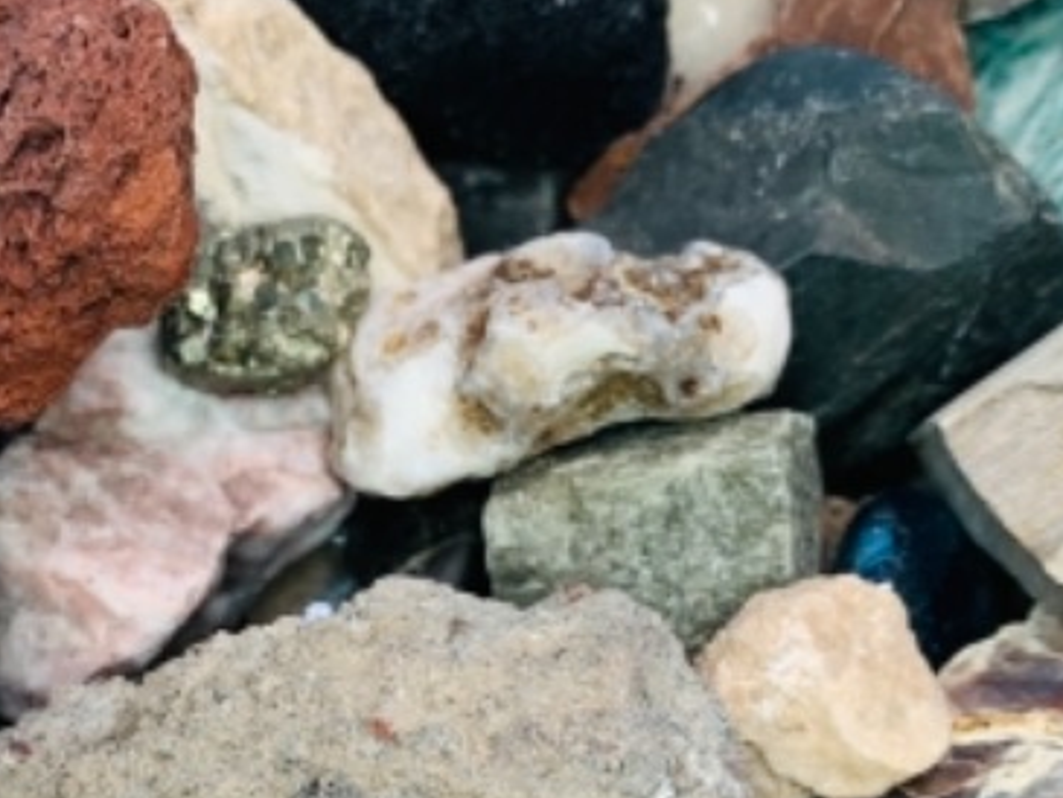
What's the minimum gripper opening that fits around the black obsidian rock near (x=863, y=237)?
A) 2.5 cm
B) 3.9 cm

B

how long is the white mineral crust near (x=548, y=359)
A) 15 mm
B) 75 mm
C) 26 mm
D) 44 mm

D

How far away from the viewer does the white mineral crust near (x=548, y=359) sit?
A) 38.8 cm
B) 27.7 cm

A

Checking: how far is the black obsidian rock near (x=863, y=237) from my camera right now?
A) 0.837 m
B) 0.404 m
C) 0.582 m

B

